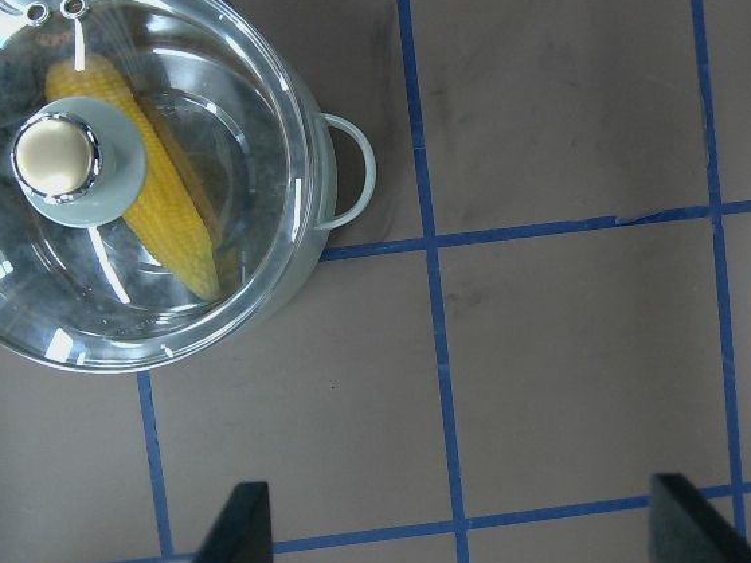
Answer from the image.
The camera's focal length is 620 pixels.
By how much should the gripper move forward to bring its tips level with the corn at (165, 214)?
About 25.0 cm.
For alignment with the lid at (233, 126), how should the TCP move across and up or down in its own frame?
Shift 13.3 cm left and 12.5 cm up.
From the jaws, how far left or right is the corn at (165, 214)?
About 17.0 cm left.
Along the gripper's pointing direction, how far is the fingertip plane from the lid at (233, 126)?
Around 27.6 cm forward.
